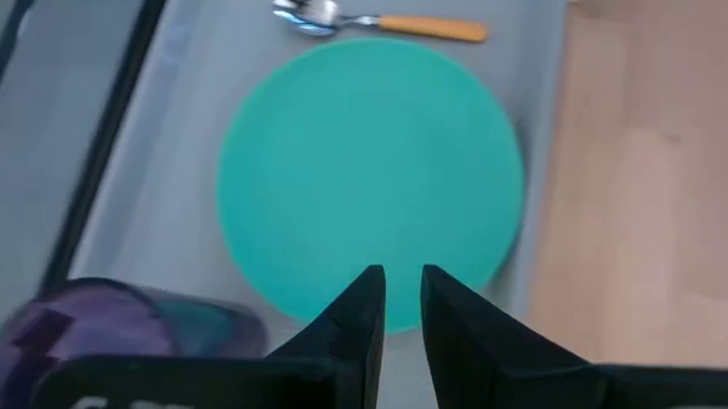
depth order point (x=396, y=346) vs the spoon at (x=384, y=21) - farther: the spoon at (x=384, y=21)
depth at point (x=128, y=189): 349 millimetres
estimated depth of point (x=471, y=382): 68 millimetres
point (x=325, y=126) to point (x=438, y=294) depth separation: 263 millimetres
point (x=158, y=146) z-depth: 362 millimetres
